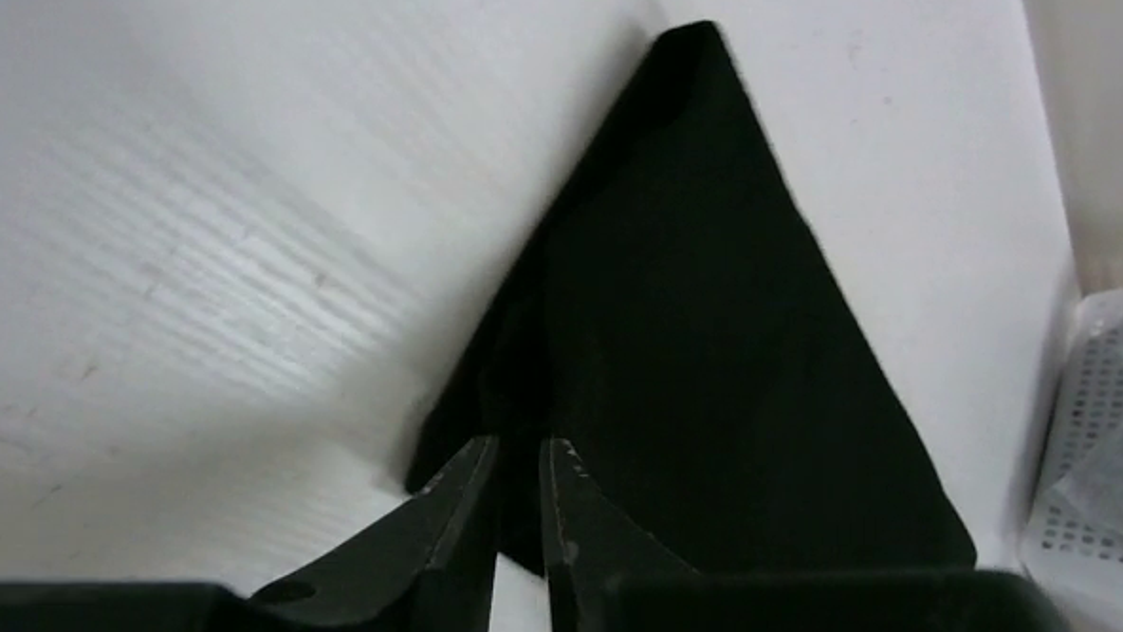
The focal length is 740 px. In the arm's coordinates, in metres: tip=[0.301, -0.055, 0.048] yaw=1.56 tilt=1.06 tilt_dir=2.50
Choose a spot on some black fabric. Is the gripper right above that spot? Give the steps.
Black fabric: at (670, 329)
Where the gripper would land: (406, 433)
Gap right in the image ≈ 0.097 m
Gap up in the image ≈ 0.021 m
Image right, in the arm's axes = (cos(yaw), sin(yaw)) = (cos(1.56), sin(1.56)) = (0.011, 1.000)
Image up, in the arm's axes = (-sin(yaw), cos(yaw)) = (-1.000, 0.011)
Move = gap right · image right + gap up · image up = 0.097 · (0.011, 1.000) + 0.021 · (-1.000, 0.011) = (-0.020, 0.097) m
Goal = tip + move = (0.301, -0.055) + (-0.020, 0.097) = (0.281, 0.042) m
Distance to move = √((-0.020)² + 0.097²) = 0.099 m
Lined up (within 0.02 m)? 0.099 ≥ 0.02, so no
